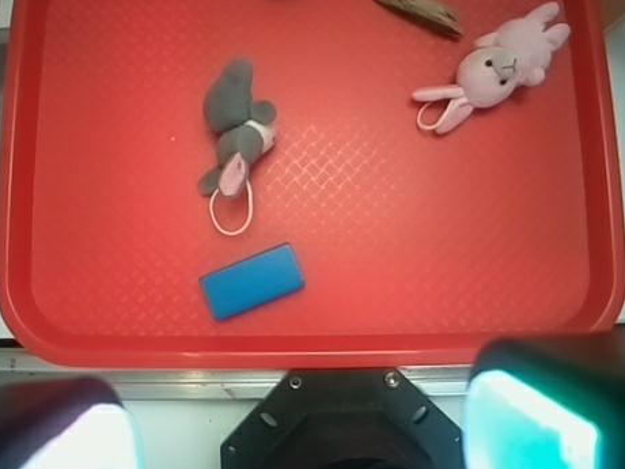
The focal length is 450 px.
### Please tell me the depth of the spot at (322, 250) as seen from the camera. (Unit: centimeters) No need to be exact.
around 30cm

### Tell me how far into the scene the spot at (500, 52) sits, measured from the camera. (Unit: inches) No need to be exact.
around 11in

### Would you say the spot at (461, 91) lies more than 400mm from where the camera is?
no

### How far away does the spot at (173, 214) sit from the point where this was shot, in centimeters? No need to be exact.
around 30cm

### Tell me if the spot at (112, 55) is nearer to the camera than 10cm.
no

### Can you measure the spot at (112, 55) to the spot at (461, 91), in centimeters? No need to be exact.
around 24cm

